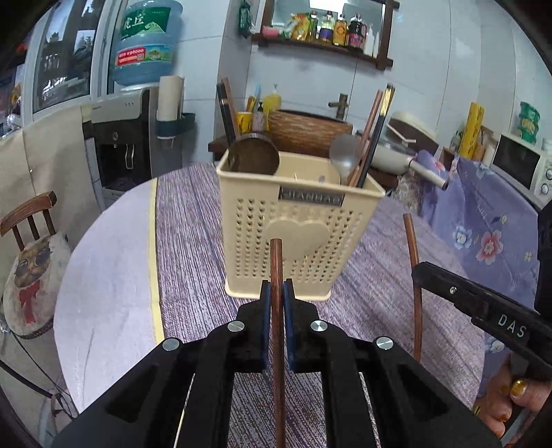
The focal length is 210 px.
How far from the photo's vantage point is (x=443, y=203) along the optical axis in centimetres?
67.0

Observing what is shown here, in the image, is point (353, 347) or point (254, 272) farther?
point (254, 272)

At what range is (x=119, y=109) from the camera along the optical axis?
48.9 cm

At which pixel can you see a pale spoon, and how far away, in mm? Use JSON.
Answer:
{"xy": [343, 153], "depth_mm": 197}

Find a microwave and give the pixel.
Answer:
(521, 169)

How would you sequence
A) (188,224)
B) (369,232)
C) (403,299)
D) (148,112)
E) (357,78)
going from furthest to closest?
(357,78) → (148,112) → (369,232) → (188,224) → (403,299)

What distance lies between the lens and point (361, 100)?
3.091 feet

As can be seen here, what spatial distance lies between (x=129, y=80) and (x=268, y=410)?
3.192ft

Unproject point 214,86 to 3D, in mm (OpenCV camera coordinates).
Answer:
(-253, -589, 684)

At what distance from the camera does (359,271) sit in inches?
11.88

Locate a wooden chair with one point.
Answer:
(31, 241)

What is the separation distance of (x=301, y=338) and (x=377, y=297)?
0.237 metres

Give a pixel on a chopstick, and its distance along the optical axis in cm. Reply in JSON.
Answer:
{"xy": [277, 262], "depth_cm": 13.4}

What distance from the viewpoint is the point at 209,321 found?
0.682ft

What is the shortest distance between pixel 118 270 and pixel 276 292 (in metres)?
0.249

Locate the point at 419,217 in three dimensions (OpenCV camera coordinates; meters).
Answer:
(0.393, -0.037, 0.489)

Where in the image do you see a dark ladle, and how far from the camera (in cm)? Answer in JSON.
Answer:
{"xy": [254, 155], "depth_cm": 17.4}

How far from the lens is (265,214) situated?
170 millimetres

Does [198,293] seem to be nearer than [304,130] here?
Yes

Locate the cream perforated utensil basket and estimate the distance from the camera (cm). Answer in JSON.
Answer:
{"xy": [300, 227], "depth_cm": 17.8}

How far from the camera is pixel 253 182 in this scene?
0.151 metres

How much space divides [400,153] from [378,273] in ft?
1.980

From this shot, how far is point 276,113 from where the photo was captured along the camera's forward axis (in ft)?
2.502
